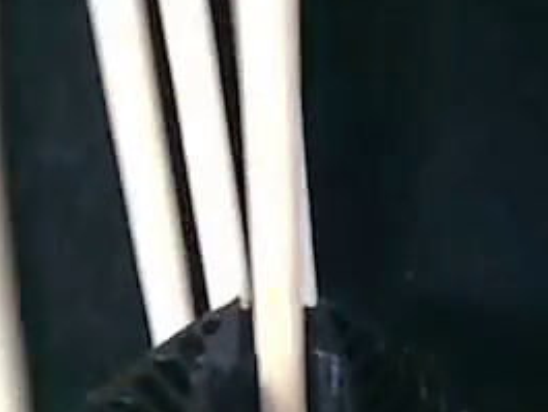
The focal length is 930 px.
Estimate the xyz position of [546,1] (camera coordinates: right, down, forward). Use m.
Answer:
(0.036, -0.027, 0.122)

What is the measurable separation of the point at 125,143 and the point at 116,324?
1.09 inches

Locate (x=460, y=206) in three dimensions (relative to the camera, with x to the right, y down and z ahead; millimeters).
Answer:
(26, 0, 130)

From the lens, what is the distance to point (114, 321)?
0.458 ft

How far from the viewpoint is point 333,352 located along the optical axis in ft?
0.387

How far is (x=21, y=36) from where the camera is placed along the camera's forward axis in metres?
0.128

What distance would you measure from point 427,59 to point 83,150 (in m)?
0.049

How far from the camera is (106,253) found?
136 mm

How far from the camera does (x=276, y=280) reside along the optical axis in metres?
0.122

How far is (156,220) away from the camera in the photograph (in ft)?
0.435

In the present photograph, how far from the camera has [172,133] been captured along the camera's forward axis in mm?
131

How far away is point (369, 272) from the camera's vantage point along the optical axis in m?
0.134

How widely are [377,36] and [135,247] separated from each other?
45mm

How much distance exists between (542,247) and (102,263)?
0.208 feet
